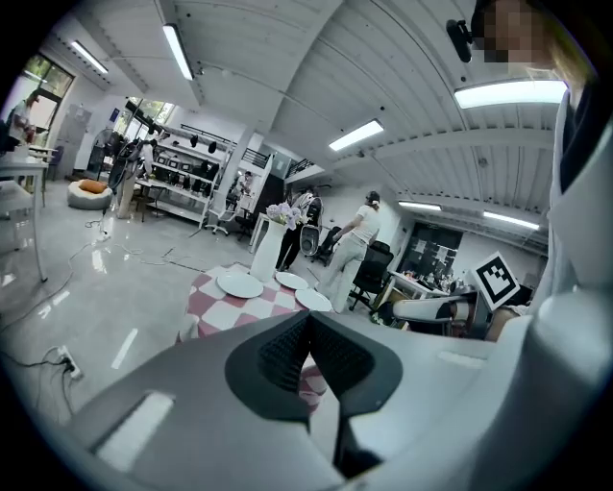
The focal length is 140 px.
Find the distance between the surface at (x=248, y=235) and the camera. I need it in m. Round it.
3.50 meters
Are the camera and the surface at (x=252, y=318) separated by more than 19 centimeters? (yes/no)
yes
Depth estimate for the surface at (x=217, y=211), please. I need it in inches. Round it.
106 inches
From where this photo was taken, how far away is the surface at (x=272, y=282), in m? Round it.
0.57 meters
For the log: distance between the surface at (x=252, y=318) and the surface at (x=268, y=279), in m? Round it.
0.23 meters
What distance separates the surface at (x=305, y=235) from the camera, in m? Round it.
2.04 meters
